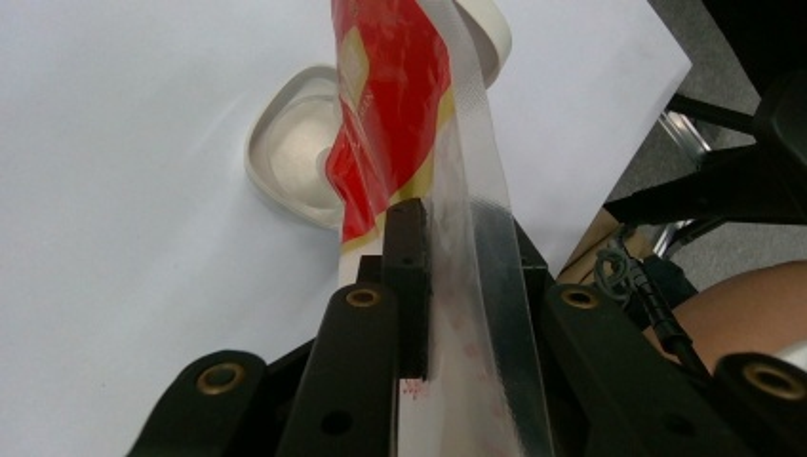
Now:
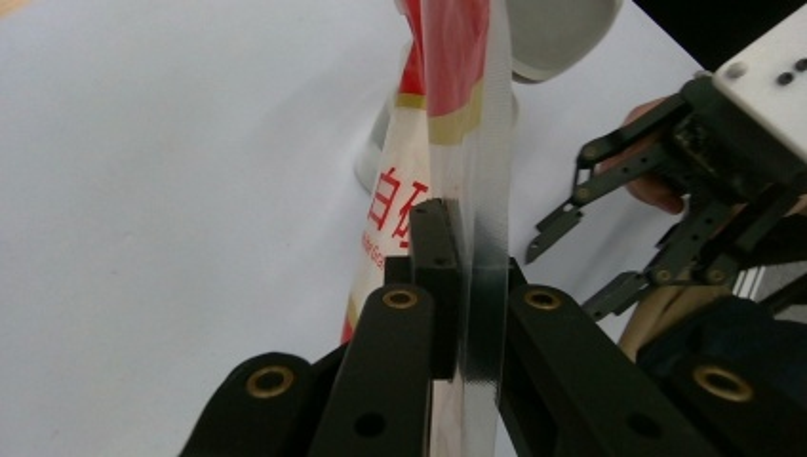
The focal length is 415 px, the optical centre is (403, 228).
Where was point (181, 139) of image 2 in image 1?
[26, 157]
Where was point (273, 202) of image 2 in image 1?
[152, 223]
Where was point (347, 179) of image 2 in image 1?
[238, 189]
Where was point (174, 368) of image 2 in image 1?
[61, 406]
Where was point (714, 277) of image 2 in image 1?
moved
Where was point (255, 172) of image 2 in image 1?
[127, 189]
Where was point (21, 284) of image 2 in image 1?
out of view
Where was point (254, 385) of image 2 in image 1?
on the gripper
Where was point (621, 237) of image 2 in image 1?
[543, 224]
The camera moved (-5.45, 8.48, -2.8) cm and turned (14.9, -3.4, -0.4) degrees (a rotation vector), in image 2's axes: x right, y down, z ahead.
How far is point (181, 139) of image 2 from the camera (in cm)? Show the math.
In image 1: (26, 157)
Lens distortion: small
Corrected for the turn = (26, 157) rotated by (-14.9, 3.4, 0.4) degrees = (72, 264)
Parallax in y = 264 - 139 = 125 px
Pixels from centre = 264 - 228 = 36 px
Depth = (focal length * move down - pixels from centre * move ahead) / parallax = (415 * 8.48 - 36 * (-2.8)) / 125 = (3519.2 - (-100.8)) / 125 = 3620 / 125 = 29.0 cm
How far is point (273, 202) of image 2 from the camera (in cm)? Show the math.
In image 1: (152, 223)
Lens distortion: small
Corrected for the turn = (152, 223) rotated by (-14.9, 3.4, 0.4) degrees = (177, 330)
Parallax in y = 330 - 202 = 128 px
Pixels from centre = 330 - 228 = 102 px
Depth = (focal length * move down - pixels from centre * move ahead) / parallax = (415 * 8.48 - 102 * (-2.8)) / 128 = (3519.2 - (-285.6)) / 128 = 3804.8 / 128 = 29.7 cm
